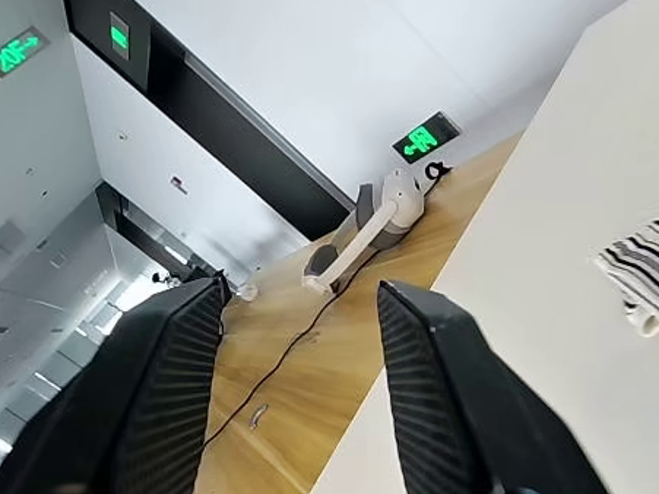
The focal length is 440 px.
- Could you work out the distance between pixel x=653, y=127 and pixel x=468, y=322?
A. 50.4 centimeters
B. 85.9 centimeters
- A. 50.4 centimeters
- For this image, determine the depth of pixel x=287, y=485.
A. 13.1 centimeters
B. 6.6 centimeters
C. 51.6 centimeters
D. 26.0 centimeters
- C. 51.6 centimeters
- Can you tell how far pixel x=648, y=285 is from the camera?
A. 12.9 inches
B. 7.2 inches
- A. 12.9 inches
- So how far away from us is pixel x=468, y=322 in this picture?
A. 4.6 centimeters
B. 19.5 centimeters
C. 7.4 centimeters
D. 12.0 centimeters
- C. 7.4 centimeters
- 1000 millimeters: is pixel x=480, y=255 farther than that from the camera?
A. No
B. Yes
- A. No
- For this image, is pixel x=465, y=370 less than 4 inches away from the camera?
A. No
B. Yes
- B. Yes
